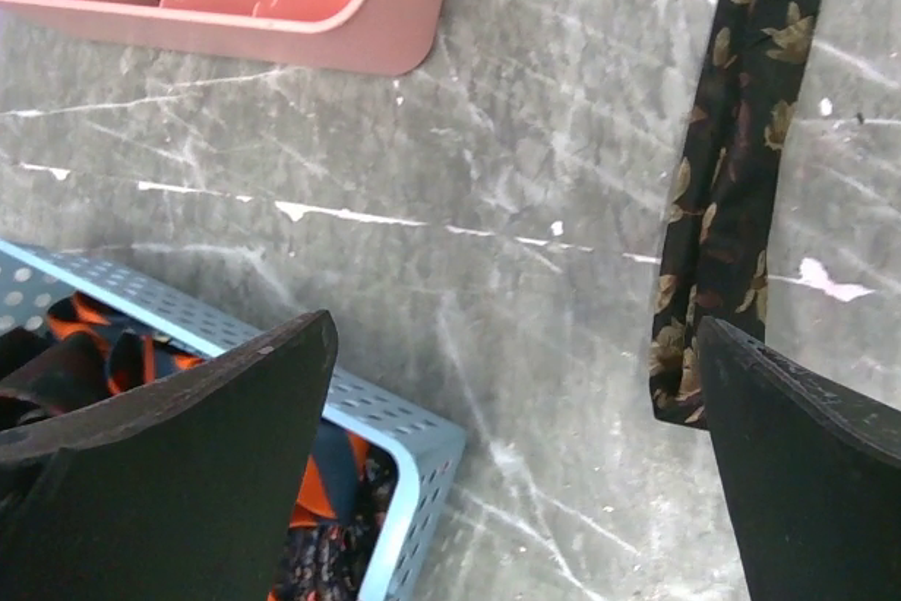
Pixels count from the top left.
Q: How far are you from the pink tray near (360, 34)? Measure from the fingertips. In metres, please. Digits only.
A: 0.212
